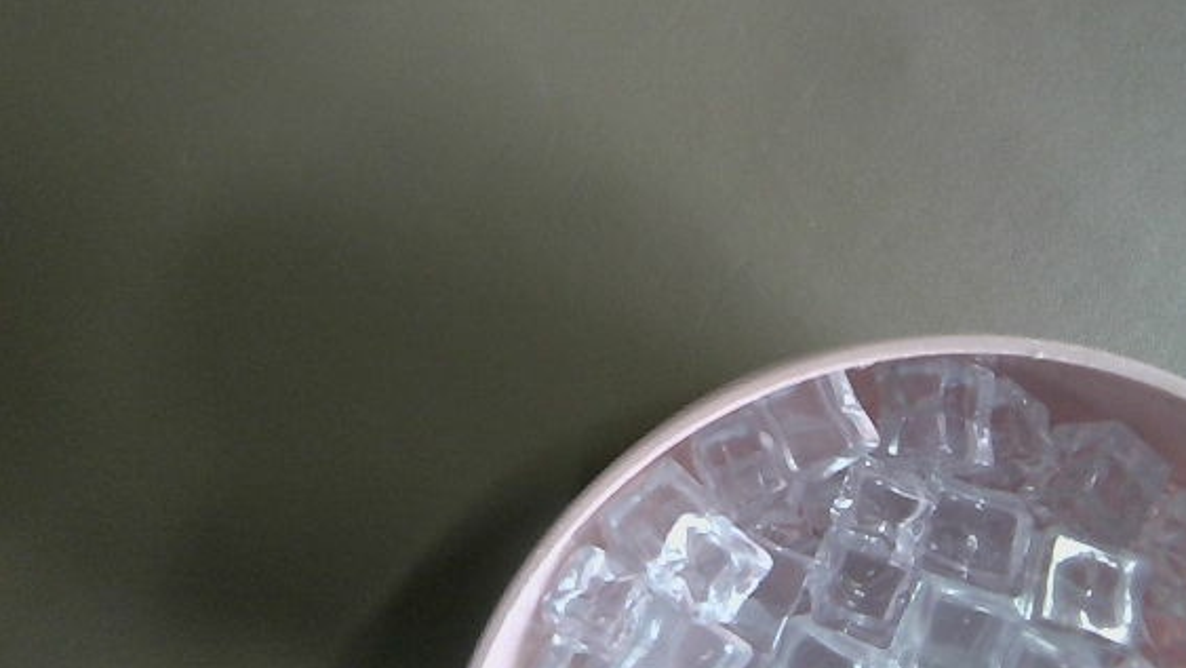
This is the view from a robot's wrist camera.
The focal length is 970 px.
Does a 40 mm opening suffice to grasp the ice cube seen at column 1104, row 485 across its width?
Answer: yep
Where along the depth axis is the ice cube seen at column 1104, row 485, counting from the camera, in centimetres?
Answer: 23.0 cm
